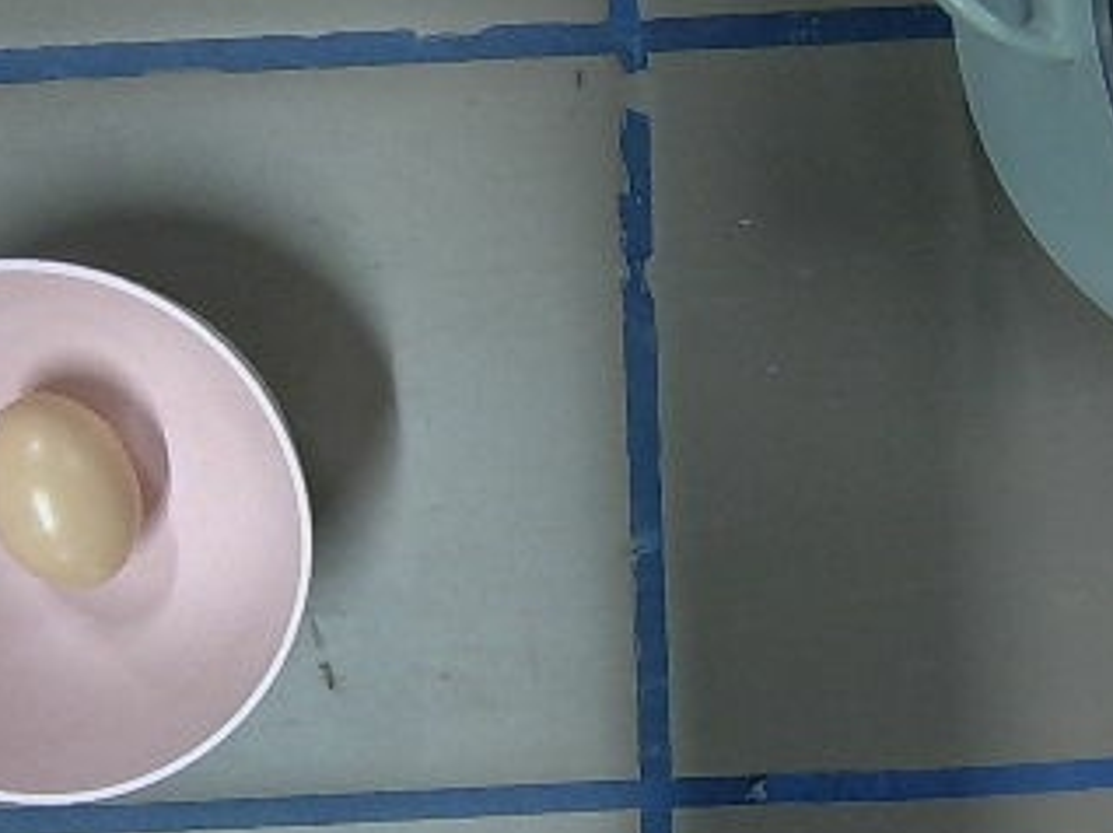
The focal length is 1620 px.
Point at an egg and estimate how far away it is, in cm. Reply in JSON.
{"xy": [64, 509], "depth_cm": 46.3}
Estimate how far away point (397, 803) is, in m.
0.517
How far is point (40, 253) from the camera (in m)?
0.490
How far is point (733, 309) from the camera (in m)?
0.493
